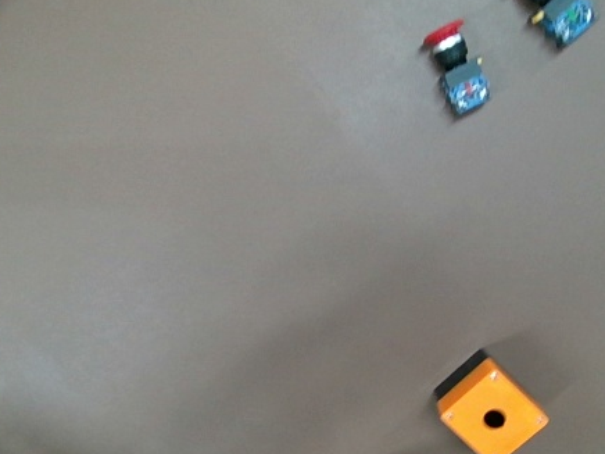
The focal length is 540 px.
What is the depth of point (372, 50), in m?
0.513
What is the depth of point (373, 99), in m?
0.524
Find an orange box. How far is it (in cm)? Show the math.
Pixel: (483, 406)
Edges: (452, 375), (521, 445)
Span in pixels = √((521 - 452)² + (445 - 375)²) = 98 px
True span ≈ 9.8 cm
Distance from the camera = focal length × true span / span in pixels = 540 × 9.8 / 98 = 54.0 cm
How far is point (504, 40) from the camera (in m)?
0.500
